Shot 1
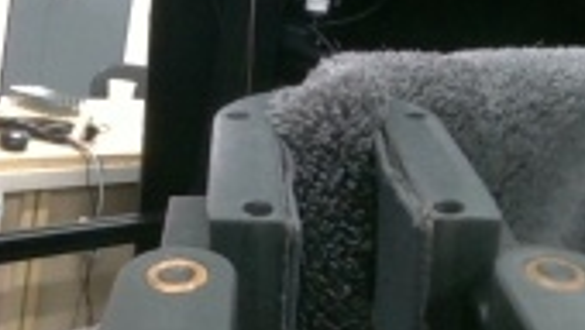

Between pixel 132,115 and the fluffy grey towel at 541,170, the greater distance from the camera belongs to pixel 132,115.
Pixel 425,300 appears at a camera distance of eight centimetres.
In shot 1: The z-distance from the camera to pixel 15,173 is one hundred forty-one centimetres.
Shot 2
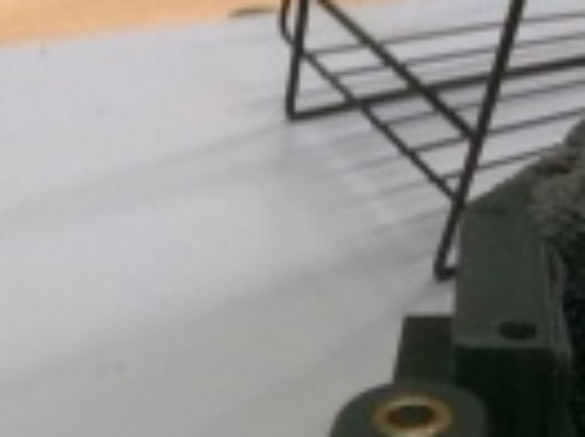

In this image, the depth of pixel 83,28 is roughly forty-eight centimetres.
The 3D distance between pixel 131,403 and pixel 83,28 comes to twenty-four centimetres.
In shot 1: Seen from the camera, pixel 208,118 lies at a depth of one hundred thirty-nine centimetres.
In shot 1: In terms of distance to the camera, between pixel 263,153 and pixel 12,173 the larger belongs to pixel 12,173.
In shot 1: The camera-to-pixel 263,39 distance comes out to one hundred thirty-four centimetres.
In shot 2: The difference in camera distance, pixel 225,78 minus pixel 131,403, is fourteen centimetres.
